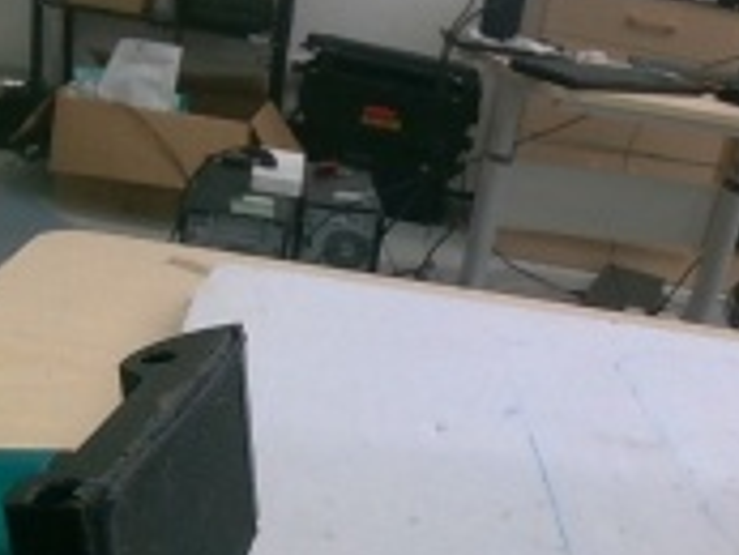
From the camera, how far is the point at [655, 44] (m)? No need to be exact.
2.30 m
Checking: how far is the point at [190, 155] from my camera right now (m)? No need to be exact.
2.60 m
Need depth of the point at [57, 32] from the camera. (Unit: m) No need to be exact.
3.05 m
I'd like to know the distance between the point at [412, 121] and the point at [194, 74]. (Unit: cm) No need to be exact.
79 cm
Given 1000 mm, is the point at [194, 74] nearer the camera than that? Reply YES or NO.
NO
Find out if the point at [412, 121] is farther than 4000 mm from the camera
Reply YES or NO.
NO
